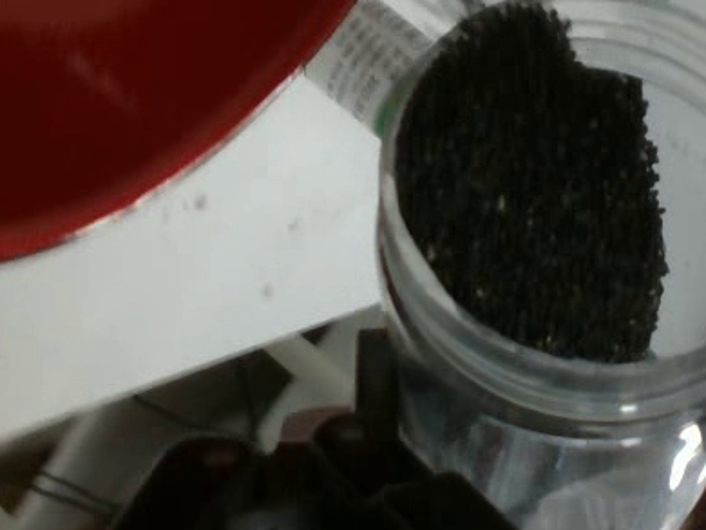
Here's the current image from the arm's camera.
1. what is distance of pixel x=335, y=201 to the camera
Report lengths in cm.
Around 51.4 cm.
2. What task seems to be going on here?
A clear container holding dark, grainy material is being handled, perhaps to pour it out.
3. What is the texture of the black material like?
Rough and grainy
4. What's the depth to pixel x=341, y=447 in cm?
Around 14.4 cm.
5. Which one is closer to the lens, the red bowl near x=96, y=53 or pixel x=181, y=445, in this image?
Pixel x=181, y=445 is in front.
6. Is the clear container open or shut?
The clear container is open, with no lid on its mouth.
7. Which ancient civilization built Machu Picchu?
Machu Picchu was built by the Inca civilization in the 15th century.
